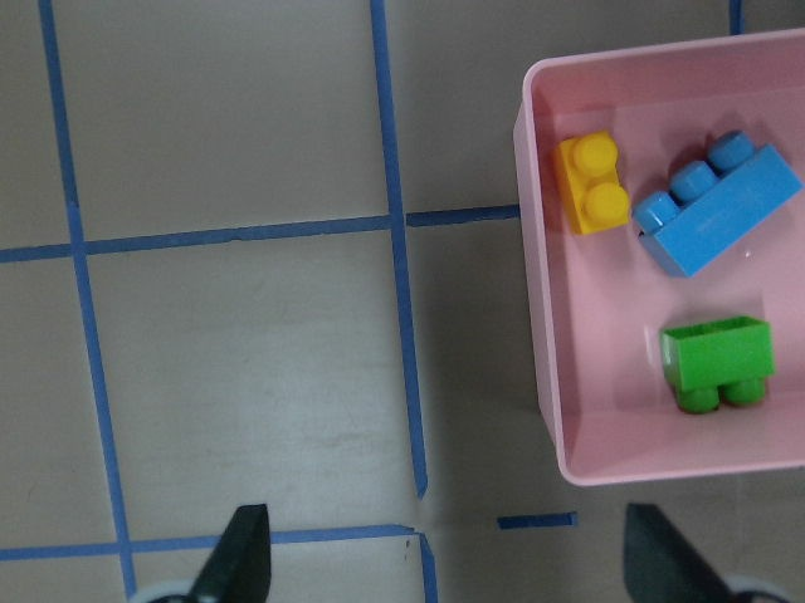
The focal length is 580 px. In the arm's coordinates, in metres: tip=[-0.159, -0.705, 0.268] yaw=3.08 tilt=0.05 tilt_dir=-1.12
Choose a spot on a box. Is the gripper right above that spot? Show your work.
Box: at (541, 315)
Going straight down, the gripper lands at: (435, 355)
Gap right in the picture ≈ 0.064 m
Gap up in the picture ≈ 0.036 m
Picture right, in the arm's axes = (cos(yaw), sin(yaw)) = (cos(3.08), sin(3.08)) = (-0.998, 0.062)
Picture up, in the arm's axes = (-sin(yaw), cos(yaw)) = (-0.062, -0.998)
Move = gap right × picture right + gap up × picture up = 0.064 × (-0.998, 0.062) + 0.036 × (-0.062, -0.998) = (-0.066, -0.032) m
New position = tip + move = (-0.159, -0.705) + (-0.066, -0.032) = (-0.225, -0.737) m
Distance to move = √((-0.066)² + (-0.032)²) = 0.073 m
Lined up (within 0.02 m)? 0.073 ≥ 0.02, so no
